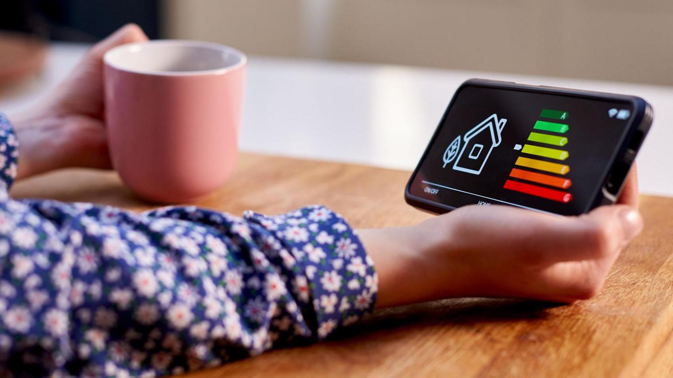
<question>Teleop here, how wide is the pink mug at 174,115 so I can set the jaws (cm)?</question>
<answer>Roughly 8 cm</answer>
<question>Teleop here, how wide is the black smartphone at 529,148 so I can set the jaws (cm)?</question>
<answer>Roughly 6 cm</answer>
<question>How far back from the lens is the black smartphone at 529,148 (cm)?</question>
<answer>Roughly 56 cm</answer>
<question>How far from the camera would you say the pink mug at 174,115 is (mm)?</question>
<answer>Roughly 654 mm</answer>
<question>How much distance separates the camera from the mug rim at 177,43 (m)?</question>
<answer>Roughly 0.72 m</answer>
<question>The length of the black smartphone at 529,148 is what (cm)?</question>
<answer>Roughly 12 cm</answer>
